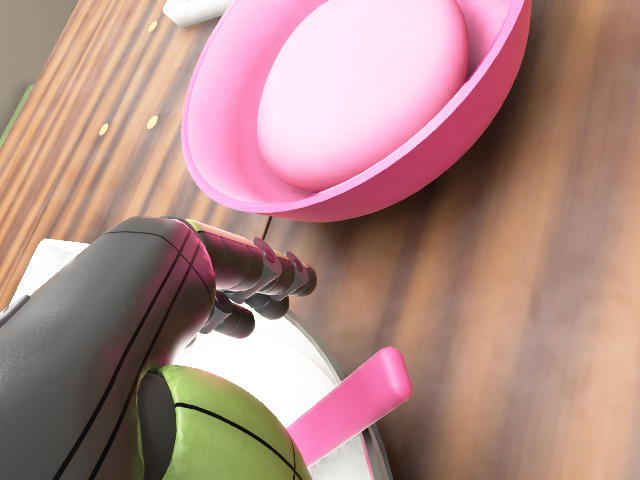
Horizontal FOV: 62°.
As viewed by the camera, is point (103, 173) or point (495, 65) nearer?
point (495, 65)

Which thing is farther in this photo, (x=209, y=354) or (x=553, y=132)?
(x=209, y=354)

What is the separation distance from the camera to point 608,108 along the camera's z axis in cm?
28.1

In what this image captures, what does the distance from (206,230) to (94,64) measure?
2.293 feet

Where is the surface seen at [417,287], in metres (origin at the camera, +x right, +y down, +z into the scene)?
(0.055, 0.027, 0.303)

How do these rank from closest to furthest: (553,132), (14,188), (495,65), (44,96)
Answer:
(495,65) → (553,132) → (14,188) → (44,96)

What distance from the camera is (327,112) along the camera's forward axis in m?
0.314

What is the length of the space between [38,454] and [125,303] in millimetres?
34

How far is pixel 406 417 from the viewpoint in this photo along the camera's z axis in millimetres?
276

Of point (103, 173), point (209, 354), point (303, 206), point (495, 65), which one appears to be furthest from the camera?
point (103, 173)

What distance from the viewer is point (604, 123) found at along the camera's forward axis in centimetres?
27.9

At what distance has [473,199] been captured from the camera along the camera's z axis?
0.305 m

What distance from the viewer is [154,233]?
0.412 ft

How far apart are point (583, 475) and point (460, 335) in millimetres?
82

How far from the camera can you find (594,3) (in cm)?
31.2

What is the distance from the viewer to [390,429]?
10.94 inches

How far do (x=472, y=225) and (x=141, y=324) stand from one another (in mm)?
233

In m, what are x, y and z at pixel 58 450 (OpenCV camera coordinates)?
(-0.035, 0.028, 0.072)

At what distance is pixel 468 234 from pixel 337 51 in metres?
0.135

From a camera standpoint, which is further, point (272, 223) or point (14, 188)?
point (14, 188)

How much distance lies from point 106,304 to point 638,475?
0.215 meters

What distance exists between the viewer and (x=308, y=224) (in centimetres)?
37.4

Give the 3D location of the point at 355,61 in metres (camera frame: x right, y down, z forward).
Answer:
(0.021, -0.104, 0.314)
